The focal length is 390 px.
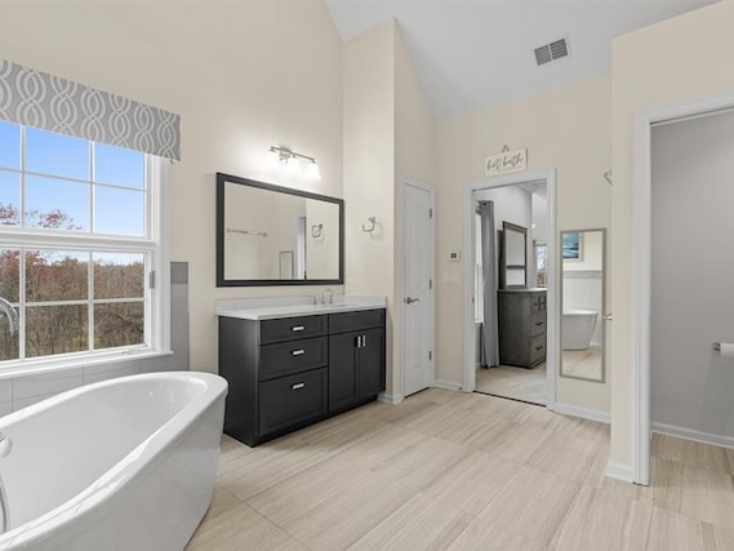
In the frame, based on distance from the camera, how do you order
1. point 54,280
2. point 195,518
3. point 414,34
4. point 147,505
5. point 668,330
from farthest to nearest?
1. point 414,34
2. point 668,330
3. point 54,280
4. point 195,518
5. point 147,505

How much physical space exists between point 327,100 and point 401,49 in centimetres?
84

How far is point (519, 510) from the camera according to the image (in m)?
1.93

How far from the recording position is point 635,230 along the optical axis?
7.12 ft

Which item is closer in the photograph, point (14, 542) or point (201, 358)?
point (14, 542)

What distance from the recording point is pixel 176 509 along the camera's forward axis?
1562mm

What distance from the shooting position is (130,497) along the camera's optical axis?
1.22 m

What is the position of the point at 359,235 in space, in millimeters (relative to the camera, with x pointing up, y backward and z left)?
(388, -3788, 69)

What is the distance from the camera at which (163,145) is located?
8.63 feet

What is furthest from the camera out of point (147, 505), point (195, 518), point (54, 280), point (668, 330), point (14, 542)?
point (668, 330)

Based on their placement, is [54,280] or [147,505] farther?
[54,280]

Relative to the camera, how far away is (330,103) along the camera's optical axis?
12.6 feet

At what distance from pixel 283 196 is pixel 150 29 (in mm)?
1412

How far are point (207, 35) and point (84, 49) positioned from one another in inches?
33.8

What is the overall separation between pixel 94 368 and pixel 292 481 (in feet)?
4.49

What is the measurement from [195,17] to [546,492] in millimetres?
3813

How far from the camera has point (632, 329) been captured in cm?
220

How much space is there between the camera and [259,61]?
10.7 ft

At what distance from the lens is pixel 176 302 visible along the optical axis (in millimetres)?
2754

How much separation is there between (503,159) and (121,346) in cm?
348

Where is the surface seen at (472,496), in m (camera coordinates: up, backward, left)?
(-1.17, -2.06, -0.57)

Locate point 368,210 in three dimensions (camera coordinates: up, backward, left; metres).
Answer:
(0.61, -3.72, -0.02)

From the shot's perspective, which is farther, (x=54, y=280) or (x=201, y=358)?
(x=201, y=358)
